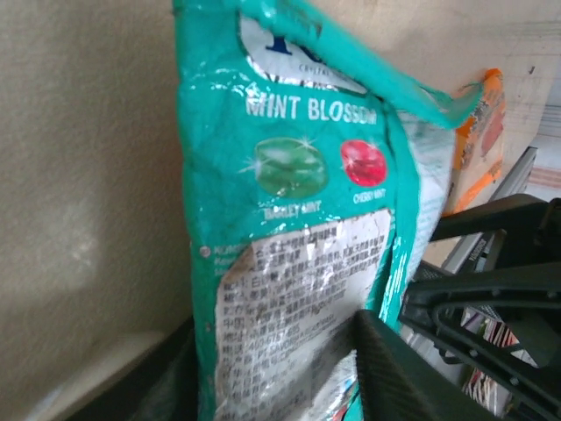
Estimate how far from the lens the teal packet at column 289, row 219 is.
2.5 in.
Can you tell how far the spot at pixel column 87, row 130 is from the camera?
2.4 in.
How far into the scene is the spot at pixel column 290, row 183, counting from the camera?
2.5 in.
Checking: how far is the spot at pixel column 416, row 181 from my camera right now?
3.7 in.
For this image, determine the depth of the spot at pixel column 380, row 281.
3.7 in.
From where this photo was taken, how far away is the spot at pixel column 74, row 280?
2.6 in.
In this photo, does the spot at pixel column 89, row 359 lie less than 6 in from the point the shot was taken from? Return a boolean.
True
